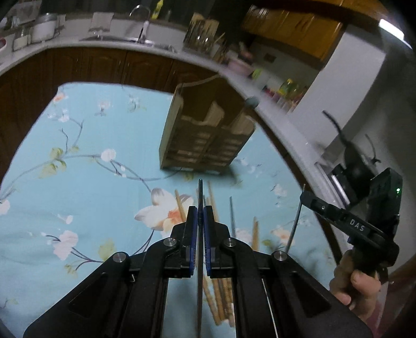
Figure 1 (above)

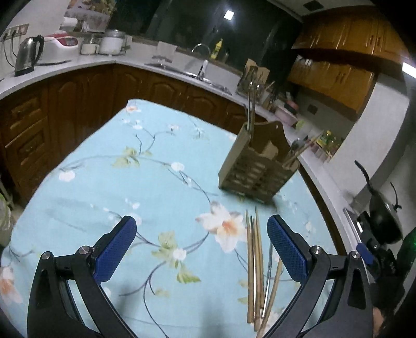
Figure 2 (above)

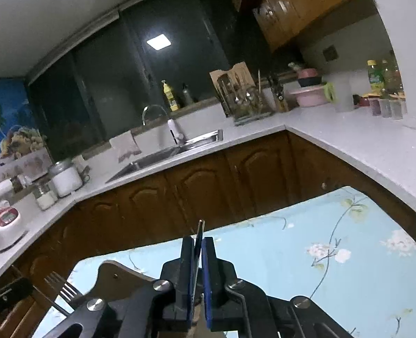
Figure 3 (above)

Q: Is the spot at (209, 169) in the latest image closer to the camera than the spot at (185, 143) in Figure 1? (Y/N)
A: N
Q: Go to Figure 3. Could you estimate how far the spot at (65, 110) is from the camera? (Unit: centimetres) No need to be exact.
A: About 183 centimeters
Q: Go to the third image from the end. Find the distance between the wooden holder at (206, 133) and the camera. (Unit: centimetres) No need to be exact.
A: About 27 centimeters
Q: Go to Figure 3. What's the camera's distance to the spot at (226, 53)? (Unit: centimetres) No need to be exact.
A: About 160 centimeters
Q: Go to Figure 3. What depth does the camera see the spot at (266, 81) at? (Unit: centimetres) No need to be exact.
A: About 143 centimeters
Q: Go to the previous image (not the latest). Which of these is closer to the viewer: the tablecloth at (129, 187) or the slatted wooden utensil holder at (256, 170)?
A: The tablecloth
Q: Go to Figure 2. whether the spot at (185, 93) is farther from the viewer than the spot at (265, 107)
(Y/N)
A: N
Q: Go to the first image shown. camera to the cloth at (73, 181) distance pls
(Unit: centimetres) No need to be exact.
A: About 20 centimeters
